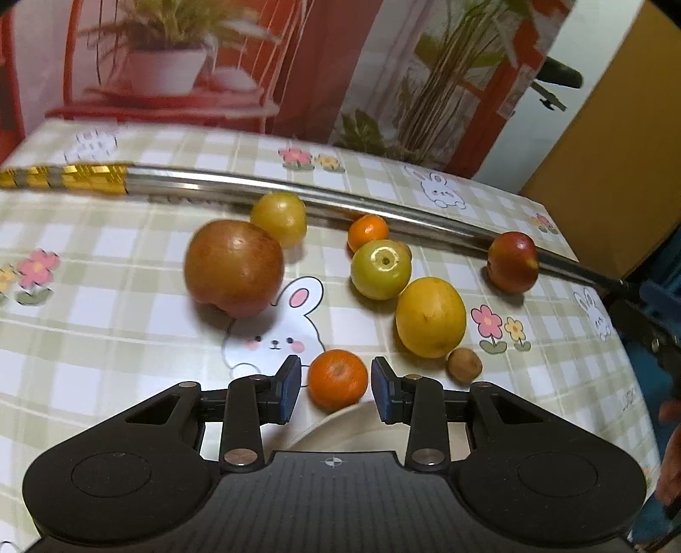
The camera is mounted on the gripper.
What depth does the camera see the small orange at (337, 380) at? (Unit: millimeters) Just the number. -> 181
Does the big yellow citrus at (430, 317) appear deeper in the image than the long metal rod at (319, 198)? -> no
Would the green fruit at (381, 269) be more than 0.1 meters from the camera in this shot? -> yes
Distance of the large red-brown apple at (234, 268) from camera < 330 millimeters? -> yes
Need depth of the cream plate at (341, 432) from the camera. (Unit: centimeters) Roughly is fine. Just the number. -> 17
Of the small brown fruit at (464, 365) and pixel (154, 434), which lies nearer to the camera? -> pixel (154, 434)
